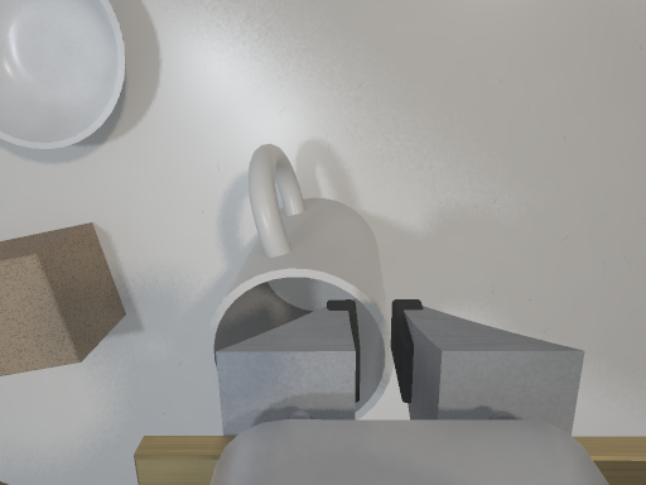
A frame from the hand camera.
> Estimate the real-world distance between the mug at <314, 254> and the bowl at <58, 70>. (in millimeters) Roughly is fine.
168mm
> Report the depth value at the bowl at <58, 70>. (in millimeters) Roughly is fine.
247mm
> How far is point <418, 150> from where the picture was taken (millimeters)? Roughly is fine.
254mm
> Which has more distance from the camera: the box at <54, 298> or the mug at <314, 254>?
The box
